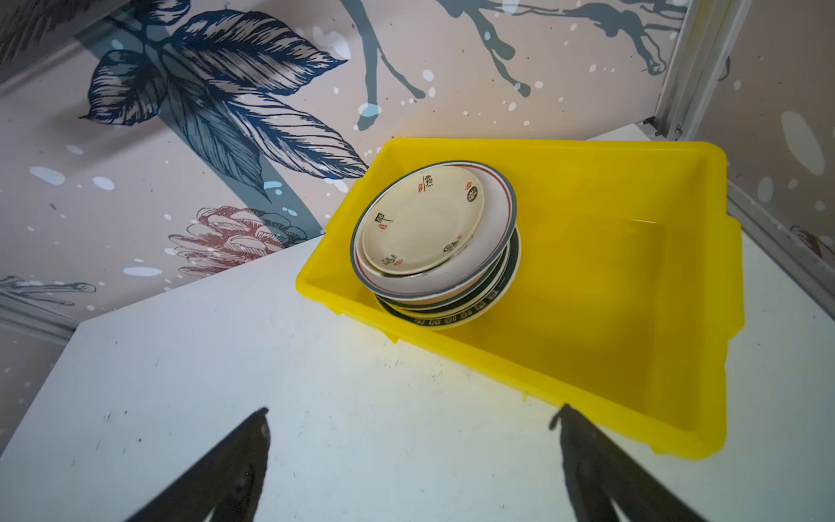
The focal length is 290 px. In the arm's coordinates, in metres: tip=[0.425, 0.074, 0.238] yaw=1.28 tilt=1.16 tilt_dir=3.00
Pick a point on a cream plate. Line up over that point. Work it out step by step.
Cream plate: pixel (422, 222)
Where the gripper would land: (500, 477)
Error right in the picture ≈ -0.043 m
Error up in the picture ≈ 0.234 m
Picture right, in the arm's axes = (cos(yaw), sin(yaw)) = (cos(1.28), sin(1.28)) = (0.287, 0.958)
Picture up, in the arm's axes = (-sin(yaw), cos(yaw)) = (-0.958, 0.287)
Move = error right × picture right + error up × picture up = -0.043 × (0.287, 0.958) + 0.234 × (-0.958, 0.287) = (-0.237, 0.026) m
Target = tip + move = (0.425, 0.074) + (-0.237, 0.026) = (0.188, 0.100) m
Distance to move = √((-0.237)² + 0.026²) = 0.238 m
Lined up before the move (within 0.02 m)? 0.238 ≥ 0.02, so no
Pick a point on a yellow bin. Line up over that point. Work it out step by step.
Yellow bin: pixel (613, 323)
Where the gripper would land: (500, 477)
Error right in the picture ≈ 0.131 m
Error up in the picture ≈ 0.116 m
Picture right, in the arm's axes = (cos(yaw), sin(yaw)) = (cos(1.28), sin(1.28)) = (0.287, 0.958)
Picture up, in the arm's axes = (-sin(yaw), cos(yaw)) = (-0.958, 0.287)
Move = error right × picture right + error up × picture up = 0.131 × (0.287, 0.958) + 0.116 × (-0.958, 0.287) = (-0.074, 0.159) m
Target = tip + move = (0.425, 0.074) + (-0.074, 0.159) = (0.351, 0.233) m
Distance to move = √((-0.074)² + 0.159²) = 0.175 m
Lined up before the move (within 0.02 m)? 0.175 ≥ 0.02, so no
